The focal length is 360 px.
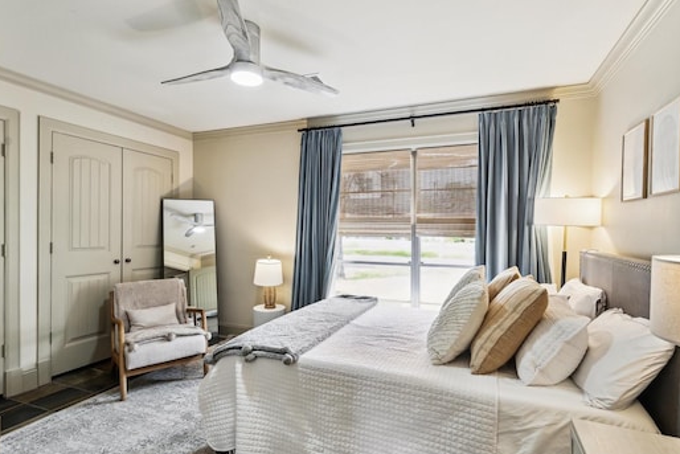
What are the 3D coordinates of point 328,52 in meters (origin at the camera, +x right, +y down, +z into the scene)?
(-0.08, -1.20, 2.47)

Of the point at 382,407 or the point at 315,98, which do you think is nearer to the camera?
the point at 382,407

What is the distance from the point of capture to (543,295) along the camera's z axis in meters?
1.68

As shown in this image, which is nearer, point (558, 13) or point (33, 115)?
point (558, 13)

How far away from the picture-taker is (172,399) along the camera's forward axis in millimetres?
2822

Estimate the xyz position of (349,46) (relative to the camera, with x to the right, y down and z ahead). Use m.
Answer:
(0.07, -1.20, 2.40)

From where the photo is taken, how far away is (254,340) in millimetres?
2045

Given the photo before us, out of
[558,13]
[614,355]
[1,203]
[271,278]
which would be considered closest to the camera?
[614,355]

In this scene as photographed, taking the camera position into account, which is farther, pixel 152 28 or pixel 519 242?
pixel 519 242

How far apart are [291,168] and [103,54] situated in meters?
2.03

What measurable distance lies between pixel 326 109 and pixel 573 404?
315cm

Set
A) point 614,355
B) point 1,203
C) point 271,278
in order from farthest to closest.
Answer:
point 271,278
point 1,203
point 614,355

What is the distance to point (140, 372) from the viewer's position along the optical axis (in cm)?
285

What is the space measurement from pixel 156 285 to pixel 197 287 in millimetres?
689

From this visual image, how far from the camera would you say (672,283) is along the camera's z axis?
939 millimetres

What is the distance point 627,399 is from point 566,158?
7.68ft

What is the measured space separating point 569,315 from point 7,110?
13.4 feet

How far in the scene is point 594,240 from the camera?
2.89m

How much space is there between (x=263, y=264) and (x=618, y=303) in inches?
120

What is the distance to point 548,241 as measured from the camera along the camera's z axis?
3128 millimetres

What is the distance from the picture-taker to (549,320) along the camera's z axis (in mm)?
1672

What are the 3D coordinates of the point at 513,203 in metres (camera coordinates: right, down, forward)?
(1.55, -0.21, 3.19)

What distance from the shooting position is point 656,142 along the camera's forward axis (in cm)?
180
